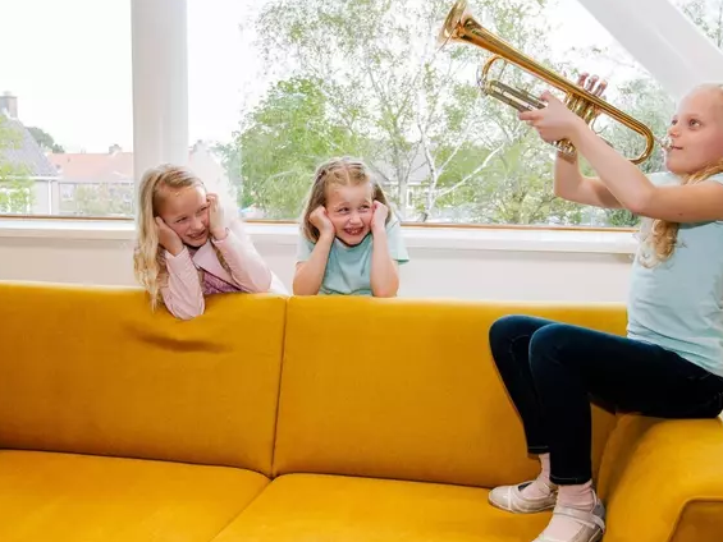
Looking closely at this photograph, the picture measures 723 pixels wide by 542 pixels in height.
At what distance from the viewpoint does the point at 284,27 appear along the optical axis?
350 centimetres

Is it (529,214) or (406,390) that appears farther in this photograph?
(529,214)

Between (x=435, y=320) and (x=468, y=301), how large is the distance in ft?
0.36

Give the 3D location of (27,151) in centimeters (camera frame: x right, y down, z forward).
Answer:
(-148, -53, 380)

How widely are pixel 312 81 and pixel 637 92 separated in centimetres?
129

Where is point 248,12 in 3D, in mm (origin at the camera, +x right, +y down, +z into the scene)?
(-459, -1057, 3508)

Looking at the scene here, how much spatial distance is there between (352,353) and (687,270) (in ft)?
2.71

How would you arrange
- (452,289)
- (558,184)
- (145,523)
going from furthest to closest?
(452,289)
(558,184)
(145,523)

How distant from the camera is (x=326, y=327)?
2211mm

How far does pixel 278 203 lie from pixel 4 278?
1150 millimetres

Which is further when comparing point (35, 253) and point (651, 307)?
point (35, 253)

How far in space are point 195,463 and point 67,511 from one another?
401mm

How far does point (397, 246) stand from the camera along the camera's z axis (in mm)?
2539

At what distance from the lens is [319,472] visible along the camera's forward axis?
2.15 metres

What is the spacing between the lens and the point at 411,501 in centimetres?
196

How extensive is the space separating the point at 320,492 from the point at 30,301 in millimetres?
993

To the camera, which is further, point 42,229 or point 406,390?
point 42,229

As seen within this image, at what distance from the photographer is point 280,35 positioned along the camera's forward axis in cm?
350

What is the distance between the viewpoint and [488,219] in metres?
3.45

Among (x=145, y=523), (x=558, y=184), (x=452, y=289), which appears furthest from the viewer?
(x=452, y=289)

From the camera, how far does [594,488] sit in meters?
1.98

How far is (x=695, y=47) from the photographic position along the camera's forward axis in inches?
109

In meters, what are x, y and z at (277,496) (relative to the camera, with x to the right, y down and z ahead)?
(-0.20, 0.53, 2.00)
